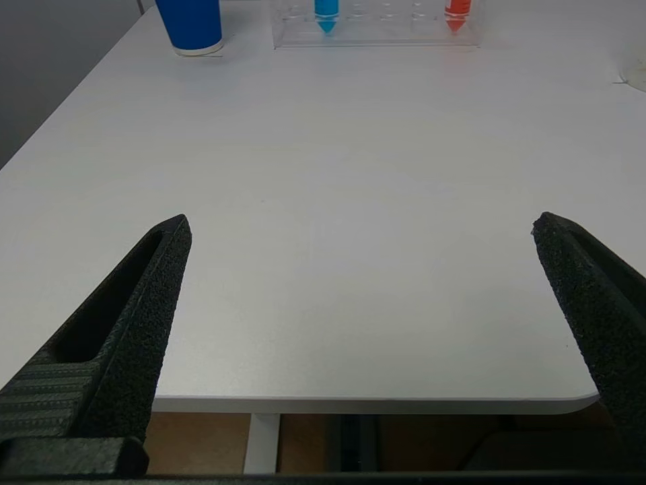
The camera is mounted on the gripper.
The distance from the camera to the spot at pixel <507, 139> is 38.6 cm.
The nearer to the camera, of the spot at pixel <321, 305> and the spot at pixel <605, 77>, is the spot at pixel <321, 305>.
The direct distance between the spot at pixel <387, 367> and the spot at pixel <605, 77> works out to 40.6 cm.
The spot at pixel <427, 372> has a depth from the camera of 24.5 cm.
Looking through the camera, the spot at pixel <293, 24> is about 54.1 cm away.
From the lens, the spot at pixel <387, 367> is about 24.8 cm away.
